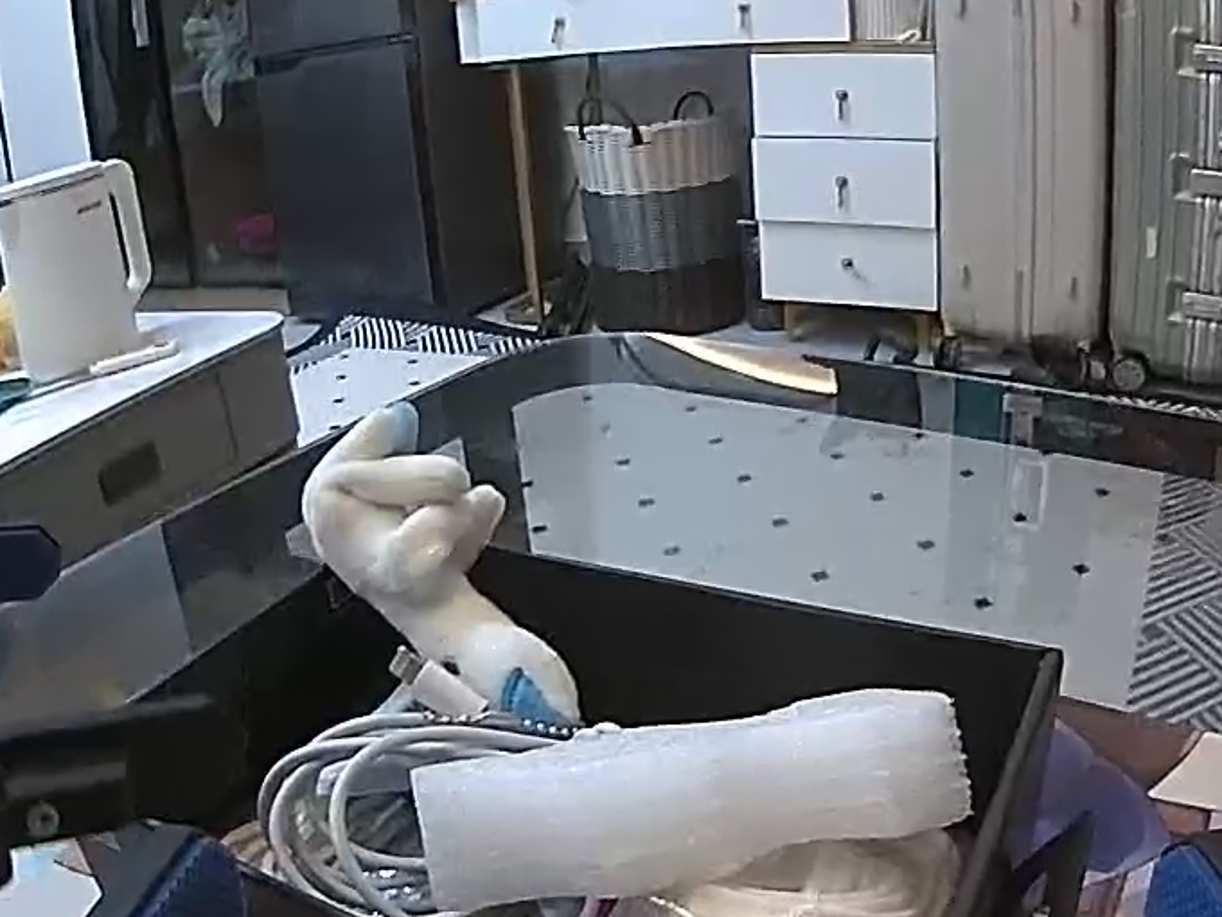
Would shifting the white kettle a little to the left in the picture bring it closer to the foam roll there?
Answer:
No
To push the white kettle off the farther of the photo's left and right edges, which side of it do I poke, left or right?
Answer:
Left
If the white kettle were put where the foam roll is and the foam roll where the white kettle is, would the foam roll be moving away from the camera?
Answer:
Yes
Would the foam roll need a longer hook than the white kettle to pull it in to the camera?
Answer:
No
